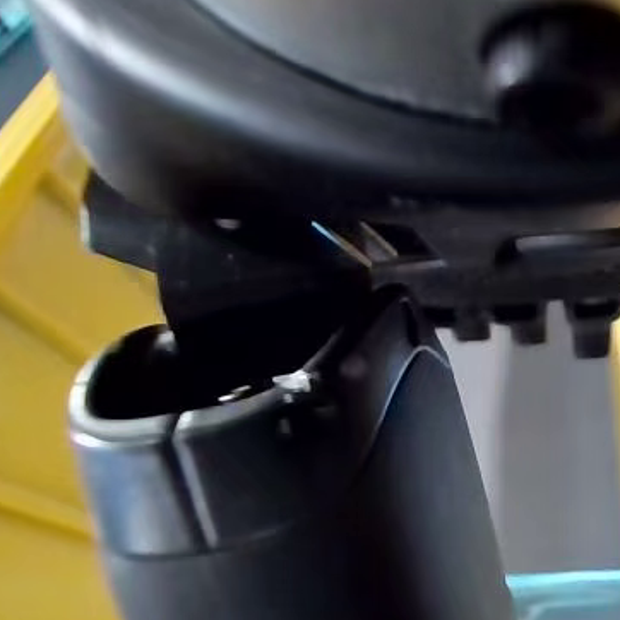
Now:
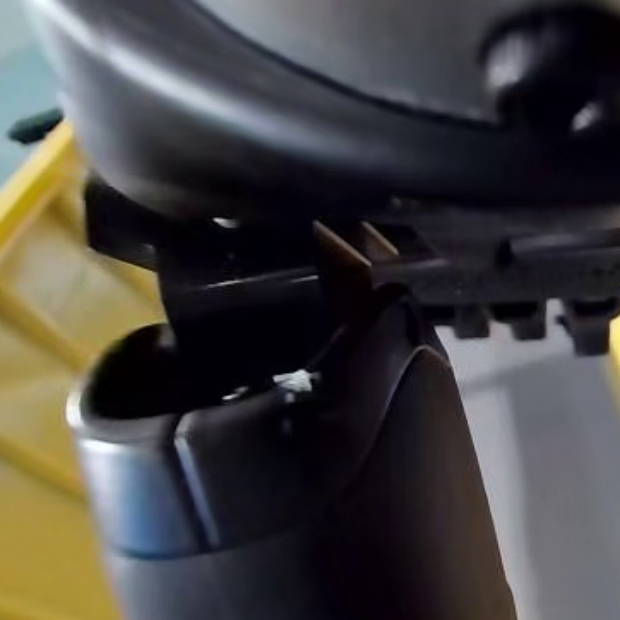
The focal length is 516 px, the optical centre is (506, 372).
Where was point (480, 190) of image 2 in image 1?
on the gripper
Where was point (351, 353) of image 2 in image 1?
on the gripper
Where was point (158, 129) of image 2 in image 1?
on the gripper
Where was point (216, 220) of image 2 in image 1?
on the gripper
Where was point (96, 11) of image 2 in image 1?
on the gripper
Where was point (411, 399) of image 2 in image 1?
on the gripper
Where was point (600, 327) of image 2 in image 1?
on the gripper
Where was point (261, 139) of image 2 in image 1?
on the gripper
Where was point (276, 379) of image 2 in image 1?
on the gripper
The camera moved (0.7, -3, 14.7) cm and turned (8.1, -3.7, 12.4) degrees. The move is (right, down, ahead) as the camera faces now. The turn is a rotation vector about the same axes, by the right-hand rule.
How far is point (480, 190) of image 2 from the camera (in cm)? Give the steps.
Match in image 1: it moves with the camera, so can't triangulate
Depth by eye: about 6.0 cm
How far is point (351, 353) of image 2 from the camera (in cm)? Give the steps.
Match in image 1: it moves with the camera, so can't triangulate
Depth by eye: about 5.7 cm
